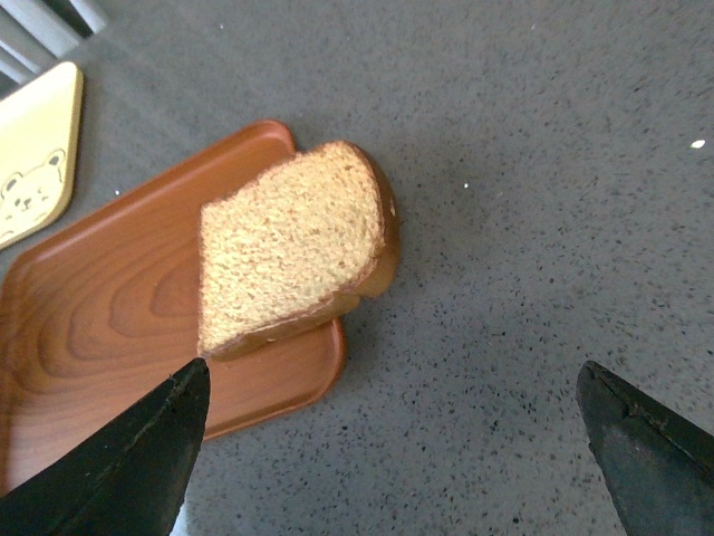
What depth would a depth sensor at the camera report for the surface at 505,457 in m? Round it. Reply in plain English.
Around 0.21 m.
Distance from the surface at 625,162 to the surface at 138,252 in m? Round it. Reply in plain English.
My estimate is 0.35 m.
The surface at 625,162 and the surface at 503,76: which one is nearer to the camera? Reply in plain English.
the surface at 625,162
What is the distance between the camera and the surface at 425,261 in m? Round it. Reply in plain English.
Its depth is about 0.27 m.
Estimate how far from the lens the surface at 643,229 is. I need it in m. Round it. Reply in plain English.
It's 0.23 m away.
depth of the surface at 282,401
I need it in m. Round it. Reply in plain English.
Somewhere near 0.27 m.
